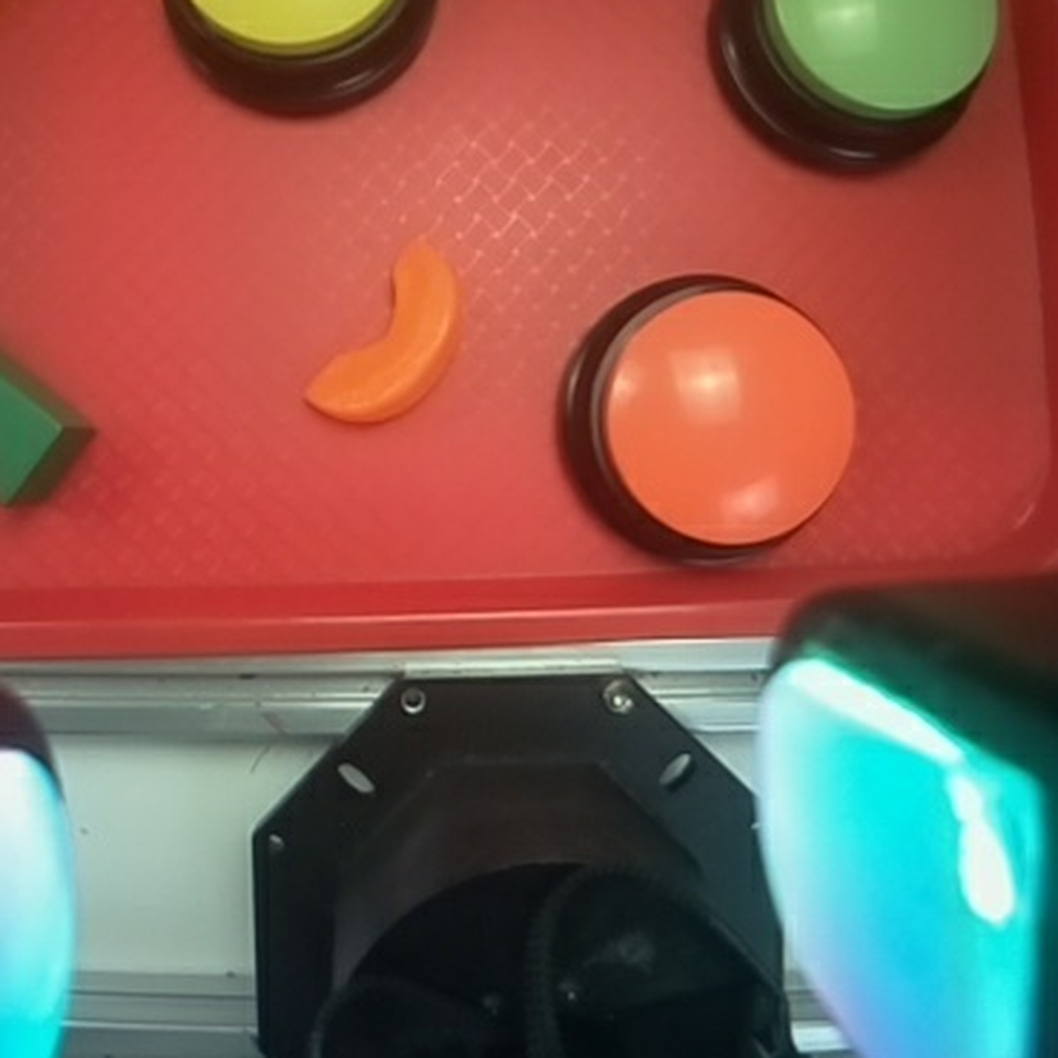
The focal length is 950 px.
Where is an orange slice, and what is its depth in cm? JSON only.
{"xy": [397, 345], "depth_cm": 28.3}
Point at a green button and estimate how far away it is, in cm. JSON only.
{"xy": [870, 24], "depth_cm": 27.4}
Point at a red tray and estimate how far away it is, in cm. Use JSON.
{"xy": [506, 563], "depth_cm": 29.1}
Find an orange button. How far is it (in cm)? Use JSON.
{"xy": [718, 417], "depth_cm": 26.6}
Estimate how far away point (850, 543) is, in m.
0.295
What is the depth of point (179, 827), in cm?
29.2
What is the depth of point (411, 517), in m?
0.290
